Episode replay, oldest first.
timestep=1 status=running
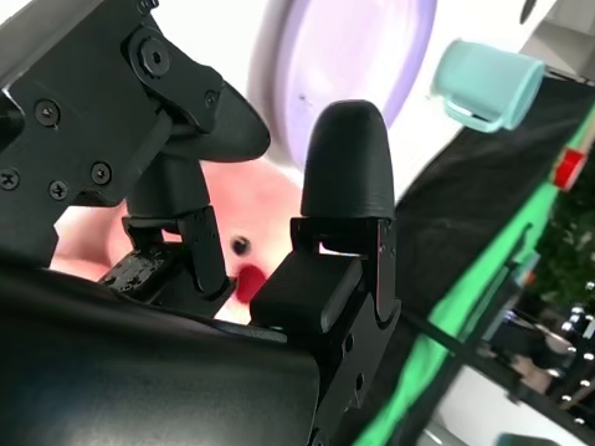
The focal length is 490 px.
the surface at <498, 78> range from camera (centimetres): 50.3
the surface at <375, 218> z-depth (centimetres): 12.3
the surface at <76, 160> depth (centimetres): 7.7
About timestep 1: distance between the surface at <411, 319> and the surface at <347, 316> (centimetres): 81.1
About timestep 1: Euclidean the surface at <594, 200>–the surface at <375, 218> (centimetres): 415.5
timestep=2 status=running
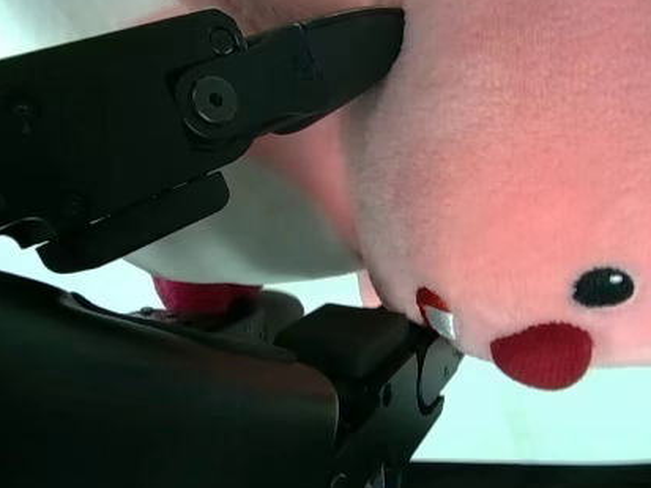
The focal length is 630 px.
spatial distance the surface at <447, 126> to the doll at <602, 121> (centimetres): 2.8
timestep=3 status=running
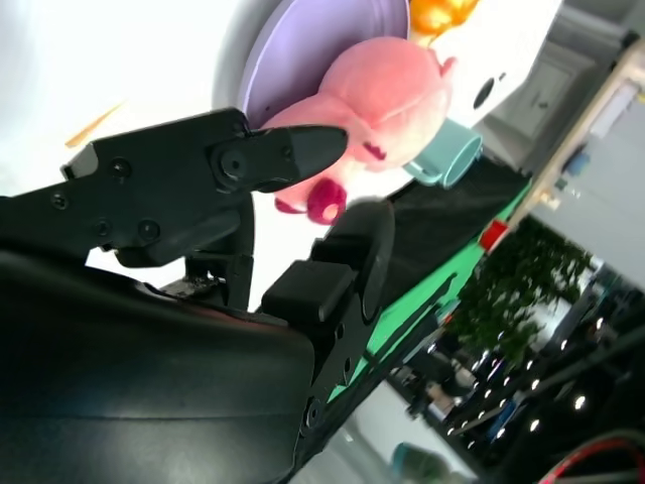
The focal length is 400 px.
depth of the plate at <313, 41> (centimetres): 31.7
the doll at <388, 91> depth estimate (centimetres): 29.8
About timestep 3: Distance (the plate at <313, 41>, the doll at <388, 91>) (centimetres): 7.6
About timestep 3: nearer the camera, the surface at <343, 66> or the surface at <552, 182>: surface at <343, 66>
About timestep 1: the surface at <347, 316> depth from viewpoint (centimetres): 11.4
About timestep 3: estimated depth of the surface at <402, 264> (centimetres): 95.4
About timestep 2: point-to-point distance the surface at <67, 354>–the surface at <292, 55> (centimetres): 5.9
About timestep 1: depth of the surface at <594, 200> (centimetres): 360.4
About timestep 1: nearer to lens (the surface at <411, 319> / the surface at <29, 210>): surface at <29, 210>
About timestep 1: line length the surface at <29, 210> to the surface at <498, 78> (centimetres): 52.0
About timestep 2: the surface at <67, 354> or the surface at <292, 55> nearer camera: surface at <67, 354>
